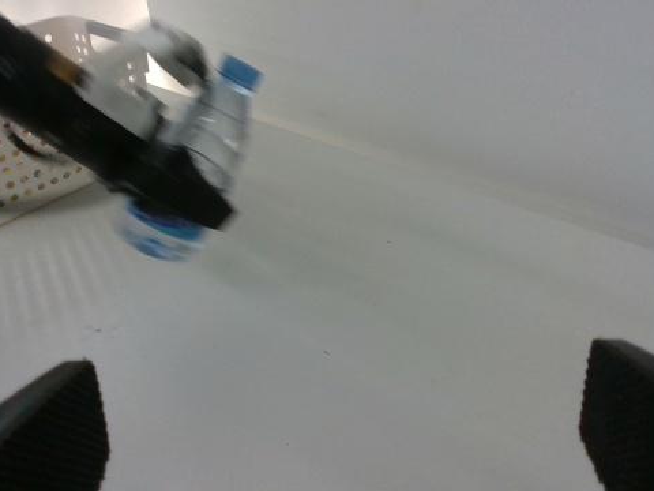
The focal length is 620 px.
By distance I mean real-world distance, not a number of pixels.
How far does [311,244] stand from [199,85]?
223mm

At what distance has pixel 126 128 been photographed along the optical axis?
0.415 metres

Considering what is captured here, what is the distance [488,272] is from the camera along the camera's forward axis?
1.928 ft

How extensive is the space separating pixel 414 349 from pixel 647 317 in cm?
21.1

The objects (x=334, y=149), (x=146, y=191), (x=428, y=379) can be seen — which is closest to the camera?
(x=146, y=191)

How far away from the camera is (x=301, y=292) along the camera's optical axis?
0.557m

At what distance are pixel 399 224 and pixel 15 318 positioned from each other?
0.373 meters

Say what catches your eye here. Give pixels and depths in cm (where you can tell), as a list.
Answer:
- white worktop (431, 273): 58.4 cm
- water bottle (198, 154)

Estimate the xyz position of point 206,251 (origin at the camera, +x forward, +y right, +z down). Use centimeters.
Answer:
(60.4, -11.8, 0.6)

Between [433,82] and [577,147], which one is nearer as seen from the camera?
[577,147]

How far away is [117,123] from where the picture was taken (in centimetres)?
41.2

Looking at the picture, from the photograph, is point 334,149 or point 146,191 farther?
point 334,149

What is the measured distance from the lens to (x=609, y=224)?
0.692 meters

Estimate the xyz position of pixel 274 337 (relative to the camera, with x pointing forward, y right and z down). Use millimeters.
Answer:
(512, -44, 76)

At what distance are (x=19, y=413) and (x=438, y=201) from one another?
61.7 cm

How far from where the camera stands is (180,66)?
16.80 inches

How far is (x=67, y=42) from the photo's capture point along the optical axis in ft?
2.605

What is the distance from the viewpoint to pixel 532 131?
0.687 meters
